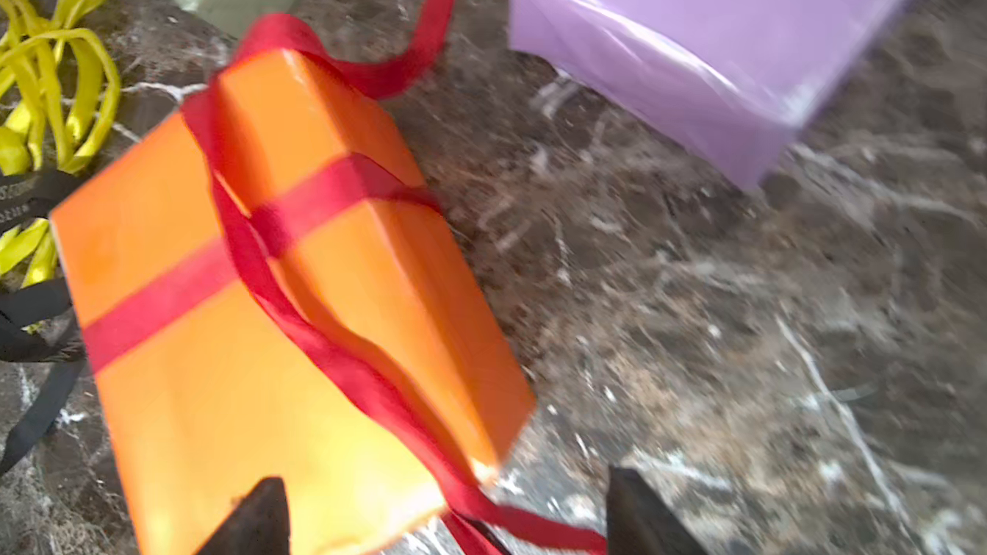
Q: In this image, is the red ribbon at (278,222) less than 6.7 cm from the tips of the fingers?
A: no
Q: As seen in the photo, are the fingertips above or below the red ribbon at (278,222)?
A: below
